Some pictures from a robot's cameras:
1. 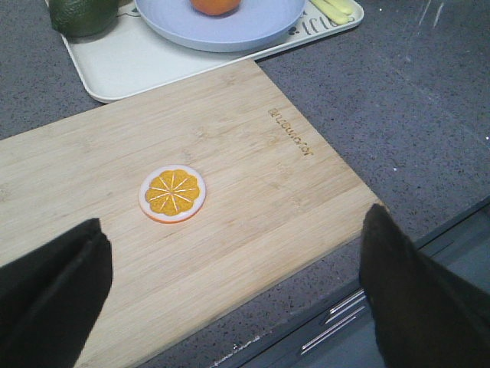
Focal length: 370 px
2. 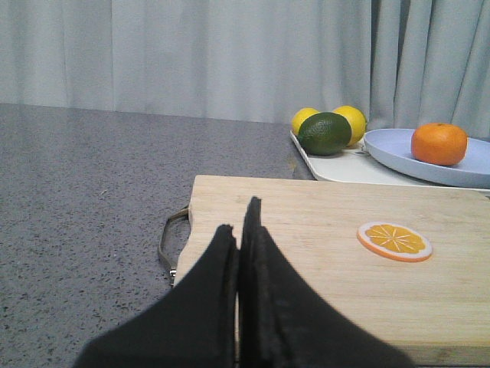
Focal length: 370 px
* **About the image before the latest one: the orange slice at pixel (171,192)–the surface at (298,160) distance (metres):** 0.12
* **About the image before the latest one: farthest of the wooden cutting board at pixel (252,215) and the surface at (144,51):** surface at (144,51)
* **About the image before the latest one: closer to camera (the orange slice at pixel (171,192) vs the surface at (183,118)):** orange slice at pixel (171,192)
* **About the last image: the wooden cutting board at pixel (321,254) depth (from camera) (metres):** 0.29
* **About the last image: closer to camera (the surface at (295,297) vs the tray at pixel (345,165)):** surface at (295,297)
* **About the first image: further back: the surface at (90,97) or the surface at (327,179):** surface at (90,97)
